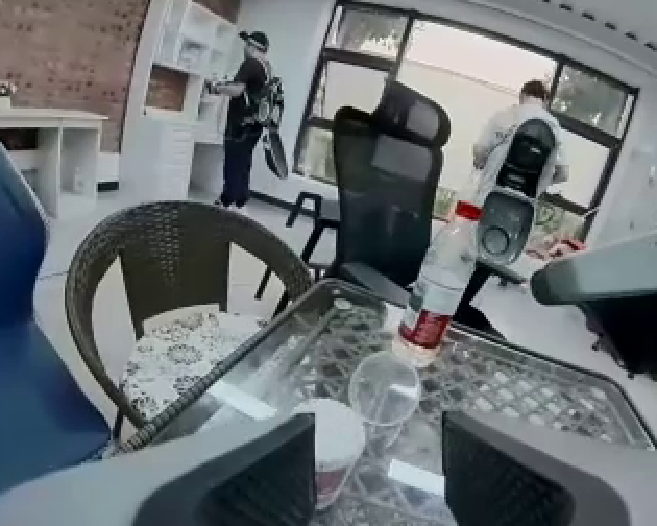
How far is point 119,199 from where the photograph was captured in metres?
2.73

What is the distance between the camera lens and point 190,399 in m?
0.28

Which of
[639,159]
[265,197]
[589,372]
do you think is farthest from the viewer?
[265,197]

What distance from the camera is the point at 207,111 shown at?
334.4 centimetres

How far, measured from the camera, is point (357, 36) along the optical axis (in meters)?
3.21

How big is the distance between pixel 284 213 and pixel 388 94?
2872mm

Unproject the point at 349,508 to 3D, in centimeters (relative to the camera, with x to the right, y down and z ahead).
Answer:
(1.1, 21.2, 23.2)

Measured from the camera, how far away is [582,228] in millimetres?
2841

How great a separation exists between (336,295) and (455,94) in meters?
3.43

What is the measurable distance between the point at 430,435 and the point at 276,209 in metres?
3.55

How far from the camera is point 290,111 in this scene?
3.56 metres

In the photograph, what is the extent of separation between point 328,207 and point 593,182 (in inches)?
129.62

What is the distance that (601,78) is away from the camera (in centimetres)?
232.3

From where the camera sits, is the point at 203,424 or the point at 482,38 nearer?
the point at 203,424

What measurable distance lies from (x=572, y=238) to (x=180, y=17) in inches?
180.65

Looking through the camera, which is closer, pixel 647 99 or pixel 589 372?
pixel 589 372

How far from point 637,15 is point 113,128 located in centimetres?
498.0

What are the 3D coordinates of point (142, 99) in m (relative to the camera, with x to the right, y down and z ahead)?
(-1.766, -1.487, 2.586)

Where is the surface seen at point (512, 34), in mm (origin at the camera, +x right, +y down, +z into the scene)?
(1861, -2475, 2515)

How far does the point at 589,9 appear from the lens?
1817 mm

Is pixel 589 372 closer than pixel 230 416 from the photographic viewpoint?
No

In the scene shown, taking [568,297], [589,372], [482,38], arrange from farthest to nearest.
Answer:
[482,38] → [589,372] → [568,297]

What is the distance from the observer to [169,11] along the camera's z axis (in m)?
2.30
